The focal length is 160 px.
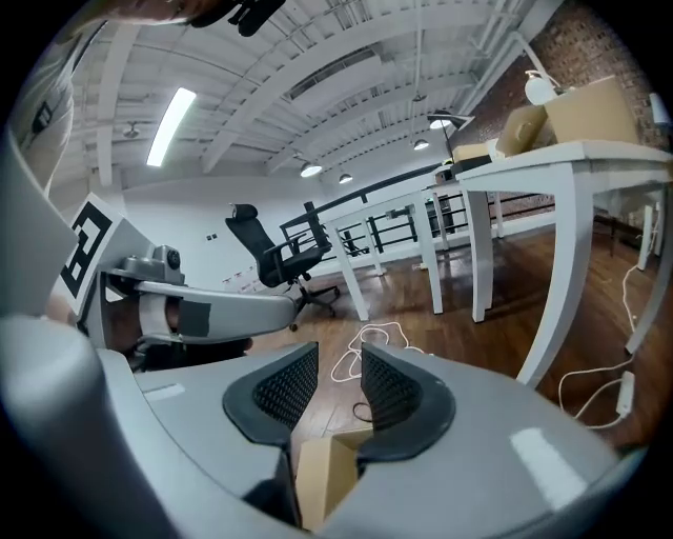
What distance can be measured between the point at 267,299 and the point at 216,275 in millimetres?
3160

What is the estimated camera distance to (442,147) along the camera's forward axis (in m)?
3.997

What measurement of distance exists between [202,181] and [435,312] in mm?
3949

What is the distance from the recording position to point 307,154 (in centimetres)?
398.8

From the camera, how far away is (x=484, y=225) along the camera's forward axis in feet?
1.660

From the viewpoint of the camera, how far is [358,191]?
5.902ft

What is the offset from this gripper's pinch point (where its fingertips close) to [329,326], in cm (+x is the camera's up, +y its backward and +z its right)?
(-41.9, -105.7, -7.7)

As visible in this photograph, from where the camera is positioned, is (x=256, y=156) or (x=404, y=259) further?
(x=256, y=156)

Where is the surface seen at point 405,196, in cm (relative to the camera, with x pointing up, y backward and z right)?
(32.7, -68.1, 30.6)

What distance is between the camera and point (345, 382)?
68.2 centimetres

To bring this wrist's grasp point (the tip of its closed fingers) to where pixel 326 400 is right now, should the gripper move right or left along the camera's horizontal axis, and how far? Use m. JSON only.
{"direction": "left", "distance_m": 0.060}

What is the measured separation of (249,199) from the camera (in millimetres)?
3116

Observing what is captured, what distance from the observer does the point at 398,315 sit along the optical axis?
3.298ft

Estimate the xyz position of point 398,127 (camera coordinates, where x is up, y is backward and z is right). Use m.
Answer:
(3.922, -3.498, 1.634)

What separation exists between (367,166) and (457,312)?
5692mm

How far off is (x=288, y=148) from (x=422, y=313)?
13.850ft

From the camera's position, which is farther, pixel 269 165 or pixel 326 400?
pixel 269 165

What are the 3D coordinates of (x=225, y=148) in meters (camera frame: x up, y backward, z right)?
(1.946, -1.922, -1.921)

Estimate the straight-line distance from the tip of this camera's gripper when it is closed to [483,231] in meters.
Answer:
0.748

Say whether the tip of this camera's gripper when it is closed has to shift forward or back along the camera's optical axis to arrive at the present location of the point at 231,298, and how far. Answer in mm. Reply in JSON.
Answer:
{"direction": "back", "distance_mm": 26}

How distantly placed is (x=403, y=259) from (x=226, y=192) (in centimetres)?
350.6

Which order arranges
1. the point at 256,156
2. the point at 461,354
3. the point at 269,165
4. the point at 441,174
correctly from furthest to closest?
the point at 269,165, the point at 256,156, the point at 441,174, the point at 461,354

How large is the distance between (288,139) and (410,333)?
4219 millimetres

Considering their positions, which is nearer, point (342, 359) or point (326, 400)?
point (326, 400)

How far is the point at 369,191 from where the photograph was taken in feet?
5.735

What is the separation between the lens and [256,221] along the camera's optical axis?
1.413 m

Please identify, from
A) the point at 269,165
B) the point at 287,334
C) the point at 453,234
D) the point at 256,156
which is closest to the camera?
the point at 287,334
